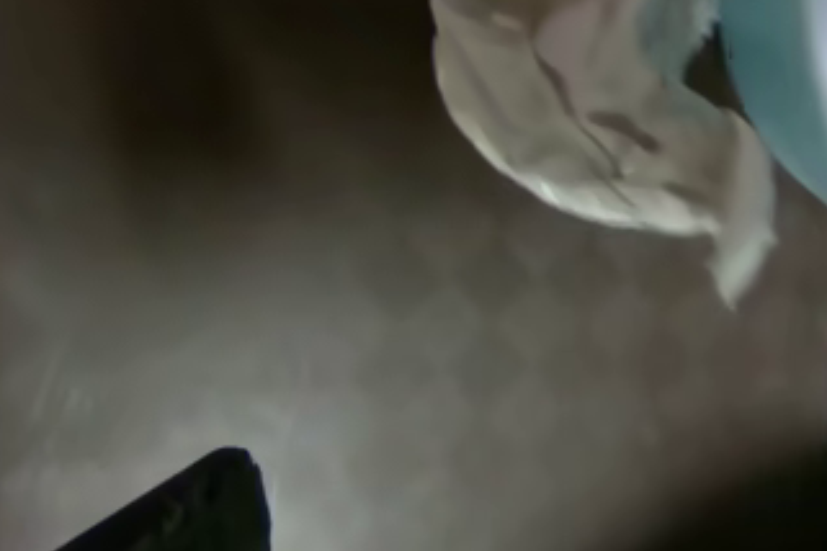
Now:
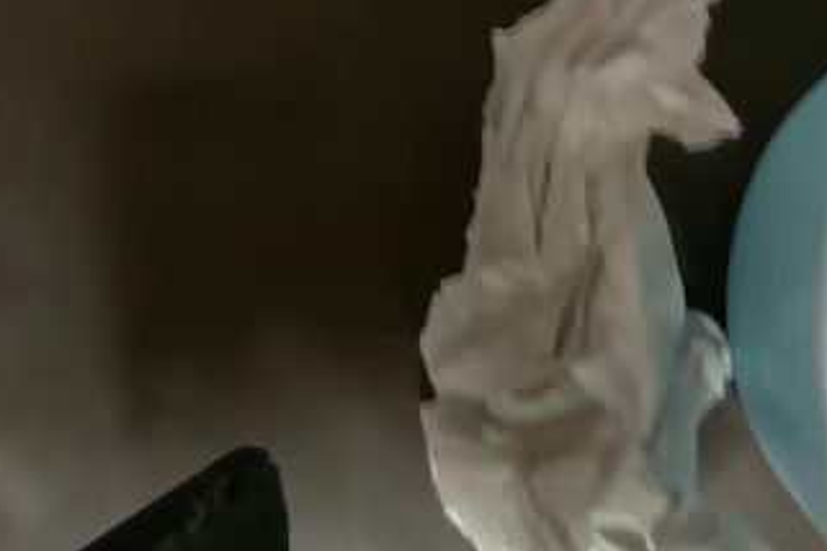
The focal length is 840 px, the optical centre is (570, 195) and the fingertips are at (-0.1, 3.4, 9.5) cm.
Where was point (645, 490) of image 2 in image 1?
[638, 60]
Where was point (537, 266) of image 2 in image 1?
out of view
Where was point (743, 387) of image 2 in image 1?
[729, 36]
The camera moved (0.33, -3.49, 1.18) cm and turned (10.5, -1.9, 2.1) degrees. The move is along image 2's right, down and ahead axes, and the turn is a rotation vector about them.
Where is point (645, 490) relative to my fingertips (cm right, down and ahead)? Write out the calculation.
Match in image 1: (638, 60)
Lens distortion: small
Corrected for the turn = (638, 60) rotated by (-10.5, 1.9, -2.1) degrees = (663, 212)
Shift in y = 212 - 490 = -278 px
Pixels from centre = 212 - 195 = 17 px
Depth = (focal length * move down - pixels from centre * move ahead) / shift = (840 * (-3.49) - 17 * 1.18) / (-278) = (-2931.6 - 20.06) / (-278) = -2951.66 / (-278) = 10.6 cm
Right of the camera = (x - centre x) * depth / focal length = (645 - 570) * 10.6 / 840 = 0.9 cm
Down from the camera = (y - centre y) * depth / focal length = (490 - 195) * 10.6 / 840 = 3.7 cm
From the fingertips = (right, down, depth) - fingertips = (0.9, 3.7, 10.6) - (-0.1, 3.4, 9.5) = (1.0, 0.3, 1.1) cm
Would the fingertips close on that exact spot? maybe
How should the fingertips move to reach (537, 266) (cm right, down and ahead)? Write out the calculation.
Match in image 1: out of view, so can't triangulate
Depth by eye ~ 10.2 cm
Right of the camera = (x - centre x) * depth / focal length = (537 - 570) * 10.2 / 840 = -0.4 cm
Down from the camera = (y - centre y) * depth / focal length = (266 - 195) * 10.2 / 840 = 0.9 cm
From the fingertips = (right, down, depth) - fingertips = (-0.4, 0.9, 10.2) - (-0.1, 3.4, 9.5) = (-0.3, -2.5, 0.7) cm
Would the fingertips close on that exact spot? no
